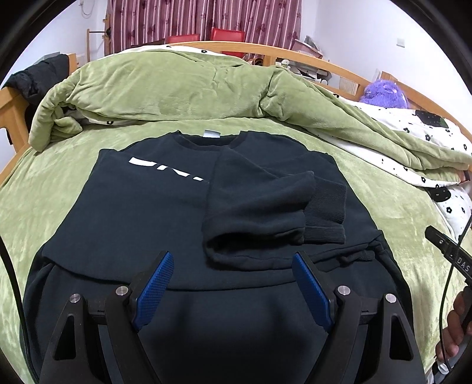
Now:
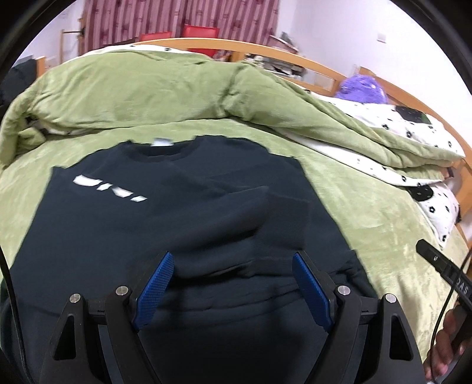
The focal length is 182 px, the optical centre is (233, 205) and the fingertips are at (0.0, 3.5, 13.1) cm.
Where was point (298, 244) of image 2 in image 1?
[337, 218]
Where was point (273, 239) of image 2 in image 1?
[319, 212]
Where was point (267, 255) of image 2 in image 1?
[314, 224]
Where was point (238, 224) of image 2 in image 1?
[294, 196]
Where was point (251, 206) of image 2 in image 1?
[304, 183]
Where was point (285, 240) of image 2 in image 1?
[328, 214]
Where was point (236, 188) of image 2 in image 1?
[283, 174]
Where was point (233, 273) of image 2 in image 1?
[287, 238]
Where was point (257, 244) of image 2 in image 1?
[307, 215]
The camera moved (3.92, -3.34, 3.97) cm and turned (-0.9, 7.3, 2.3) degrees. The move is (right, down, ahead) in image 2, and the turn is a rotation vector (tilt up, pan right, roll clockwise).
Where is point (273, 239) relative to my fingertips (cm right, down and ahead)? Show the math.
Match in image 1: (319, 212)
Lens distortion: small
With the camera's turn undone = (319, 212) rotated by (0.9, -7.3, -2.3) degrees = (292, 206)
Shift in y = 206 − 239 = -33 px
Pixels from centre = 206 − 205 = 1 px
Depth = (focal length × move down − pixels from centre × move ahead) ÷ shift = (182 × (-3.34) − 1 × 3.97) ÷ (-33) = (-607.88 − 3.97) ÷ (-33) = -611.85 ÷ (-33) = 18.5 cm
Right of the camera = (x − centre x) × depth ÷ focal length = (273 − 233) × 18.5 ÷ 182 = 4.1 cm
Down from the camera = (y − centre y) × depth ÷ focal length = (239 − 205) × 18.5 ÷ 182 = 3.5 cm
From the fingertips = (right, down, depth) − fingertips = (4.1, 3.5, 18.5) − (0.0, 3.5, 13.1) = (4.1, 0.0, 5.4) cm
Would the fingertips close on that exact spot? no
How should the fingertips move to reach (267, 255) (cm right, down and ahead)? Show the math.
Match in image 1: (314, 224)
Lens distortion: small
With the camera's turn undone = (314, 224) rotated by (0.9, -7.3, -2.3) degrees = (288, 218)
Shift in y = 218 − 255 = -37 px
Pixels from centre = 218 − 205 = 13 px
Depth = (focal length × move down − pixels from centre × move ahead) ÷ shift = (182 × (-3.34) − 13 × 3.97) ÷ (-37) = (-607.88 − 51.61) ÷ (-37) = -659.49 ÷ (-37) = 17.8 cm
Right of the camera = (x − centre x) × depth ÷ focal length = (267 − 233) × 17.8 ÷ 182 = 3.3 cm
Down from the camera = (y − centre y) × depth ÷ focal length = (255 − 205) × 17.8 ÷ 182 = 4.9 cm
From the fingertips = (right, down, depth) − fingertips = (3.3, 4.9, 17.8) − (0.0, 3.5, 13.1) = (3.3, 1.4, 4.7) cm
Would the fingertips close on that exact spot? no
